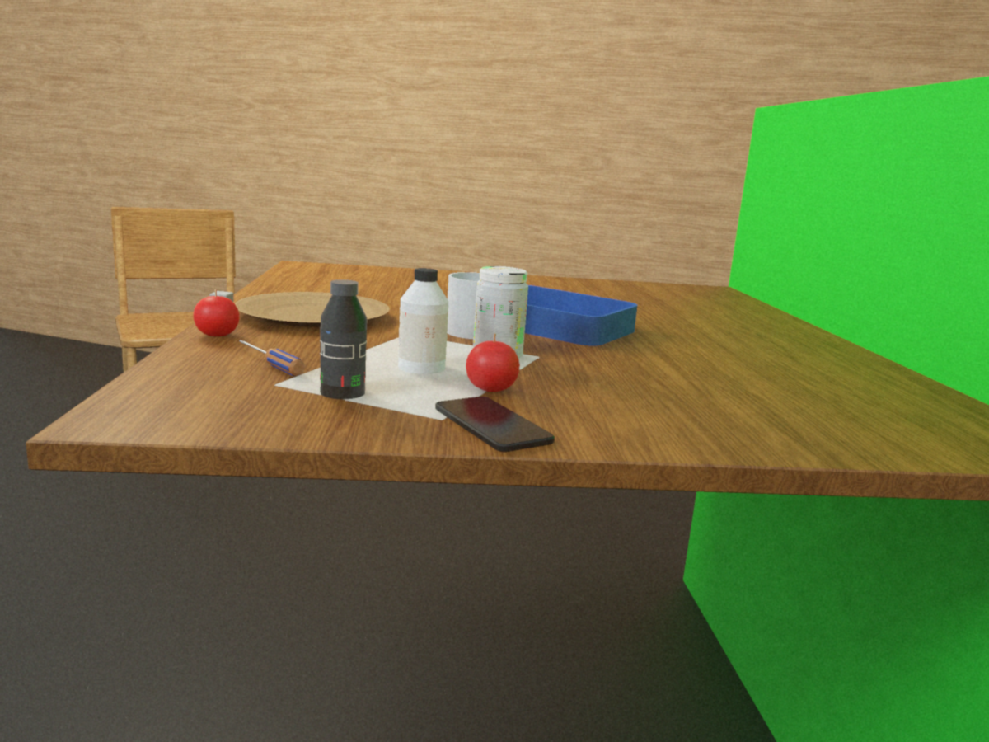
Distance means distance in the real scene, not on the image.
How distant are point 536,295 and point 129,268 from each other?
1973 mm

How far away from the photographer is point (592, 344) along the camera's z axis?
3.915ft

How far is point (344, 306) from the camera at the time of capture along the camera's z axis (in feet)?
2.738

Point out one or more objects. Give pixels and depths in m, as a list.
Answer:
- bottle [423, 325]: 0.959 m
- tray [574, 322]: 1.193 m

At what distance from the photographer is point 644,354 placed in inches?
45.88

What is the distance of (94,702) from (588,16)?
278.1cm

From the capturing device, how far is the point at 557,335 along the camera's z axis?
1.214 m

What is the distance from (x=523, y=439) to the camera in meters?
0.750

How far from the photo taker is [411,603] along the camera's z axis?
195.7 centimetres

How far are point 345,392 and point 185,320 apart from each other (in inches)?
85.91

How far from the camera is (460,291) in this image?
116.9 centimetres

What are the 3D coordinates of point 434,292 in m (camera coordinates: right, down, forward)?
(-0.076, -0.100, 0.962)

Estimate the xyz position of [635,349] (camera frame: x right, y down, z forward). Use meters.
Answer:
(0.219, -0.033, 1.187)

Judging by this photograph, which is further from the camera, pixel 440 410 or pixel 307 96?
pixel 307 96

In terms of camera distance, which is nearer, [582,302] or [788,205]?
[582,302]

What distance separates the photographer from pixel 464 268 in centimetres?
338.8

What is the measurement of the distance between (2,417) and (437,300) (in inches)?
108.70

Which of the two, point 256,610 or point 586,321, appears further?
point 256,610
